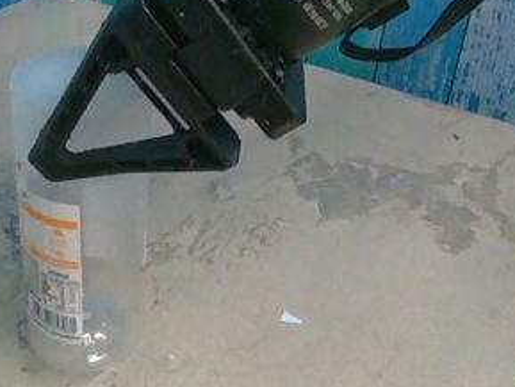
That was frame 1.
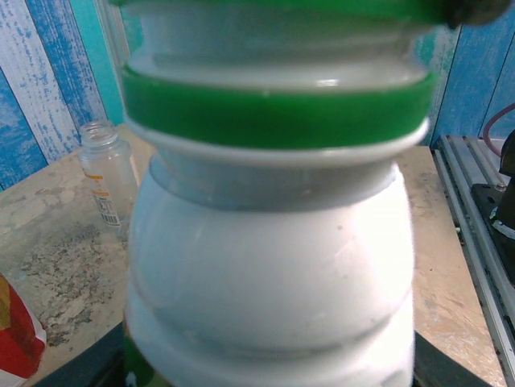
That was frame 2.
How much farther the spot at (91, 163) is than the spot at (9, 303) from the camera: 10.3 centimetres.
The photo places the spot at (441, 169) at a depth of 54.2 centimetres.
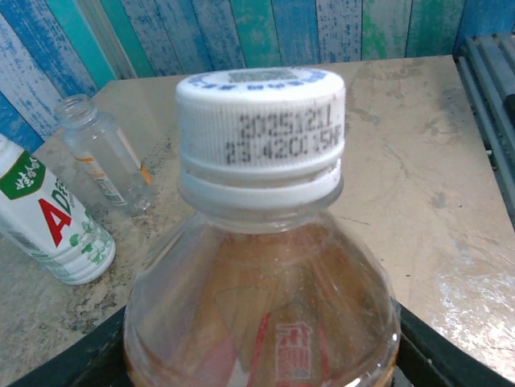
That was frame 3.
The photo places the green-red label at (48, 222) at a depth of 27.7 centimetres.
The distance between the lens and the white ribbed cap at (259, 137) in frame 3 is 4.3 centimetres.
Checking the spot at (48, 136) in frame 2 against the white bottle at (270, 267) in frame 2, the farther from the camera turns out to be the spot at (48, 136) in frame 2.
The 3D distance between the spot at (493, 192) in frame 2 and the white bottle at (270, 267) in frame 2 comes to 53.9 centimetres.
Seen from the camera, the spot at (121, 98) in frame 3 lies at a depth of 65.6 centimetres.
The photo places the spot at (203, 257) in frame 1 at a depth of 45.6 centimetres.
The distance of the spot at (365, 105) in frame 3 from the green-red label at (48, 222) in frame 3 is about 42.4 centimetres.
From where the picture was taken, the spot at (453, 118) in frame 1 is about 66.0 centimetres away.
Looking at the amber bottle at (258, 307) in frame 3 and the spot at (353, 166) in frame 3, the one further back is the spot at (353, 166) in frame 3.
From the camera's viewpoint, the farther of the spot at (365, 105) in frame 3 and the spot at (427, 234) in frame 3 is the spot at (365, 105) in frame 3.
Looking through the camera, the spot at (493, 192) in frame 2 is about 45.6 centimetres away.
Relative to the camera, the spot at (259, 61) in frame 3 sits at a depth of 67.6 centimetres.
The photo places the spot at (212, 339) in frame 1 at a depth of 40.0 centimetres.
